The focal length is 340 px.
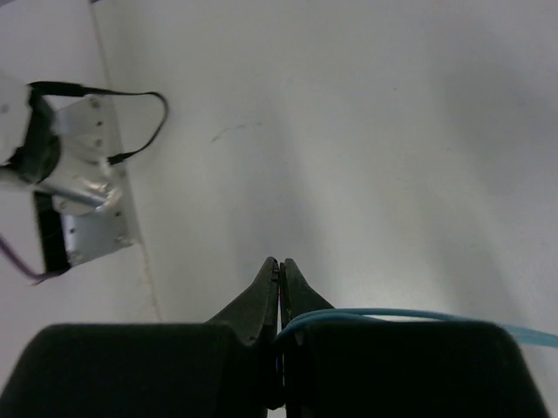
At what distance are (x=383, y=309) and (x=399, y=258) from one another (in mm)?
61

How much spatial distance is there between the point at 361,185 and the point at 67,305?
350mm

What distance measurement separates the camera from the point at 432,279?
1.065ft

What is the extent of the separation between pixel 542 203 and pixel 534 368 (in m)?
0.149

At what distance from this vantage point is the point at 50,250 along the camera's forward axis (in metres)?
0.397

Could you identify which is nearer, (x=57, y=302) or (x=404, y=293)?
(x=404, y=293)

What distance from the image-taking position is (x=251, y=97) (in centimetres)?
39.1

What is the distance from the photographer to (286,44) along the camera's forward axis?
1.296 ft

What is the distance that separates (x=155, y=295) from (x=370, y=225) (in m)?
0.240

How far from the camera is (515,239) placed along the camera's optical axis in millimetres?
317

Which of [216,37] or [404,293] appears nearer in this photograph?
[404,293]

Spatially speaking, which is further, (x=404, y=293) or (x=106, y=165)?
(x=106, y=165)

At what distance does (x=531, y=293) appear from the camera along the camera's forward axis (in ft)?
1.006

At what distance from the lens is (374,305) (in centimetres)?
33.0

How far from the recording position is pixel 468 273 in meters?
0.320

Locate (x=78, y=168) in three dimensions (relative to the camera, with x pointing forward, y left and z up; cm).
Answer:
(35.4, 20.8, 4.3)

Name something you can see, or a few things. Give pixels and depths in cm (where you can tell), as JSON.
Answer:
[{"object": "teal cable", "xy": [392, 312]}, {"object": "metal base bracket", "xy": [83, 200], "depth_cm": 37.7}]

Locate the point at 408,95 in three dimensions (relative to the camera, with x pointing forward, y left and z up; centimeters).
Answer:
(35.9, -13.5, 12.1)
